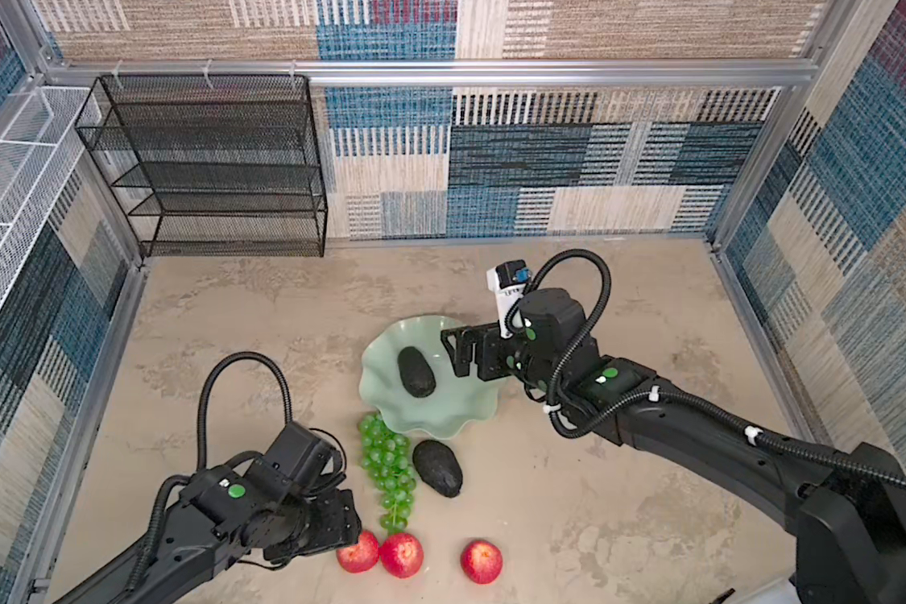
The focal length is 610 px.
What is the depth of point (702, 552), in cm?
85.3
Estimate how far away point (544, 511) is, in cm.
89.2
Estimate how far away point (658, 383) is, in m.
0.604
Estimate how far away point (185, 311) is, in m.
1.133
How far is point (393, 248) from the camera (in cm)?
126.1
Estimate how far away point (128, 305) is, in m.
1.196
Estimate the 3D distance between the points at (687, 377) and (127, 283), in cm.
107.2
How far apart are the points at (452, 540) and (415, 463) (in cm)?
11.8
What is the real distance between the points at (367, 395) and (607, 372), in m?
0.422
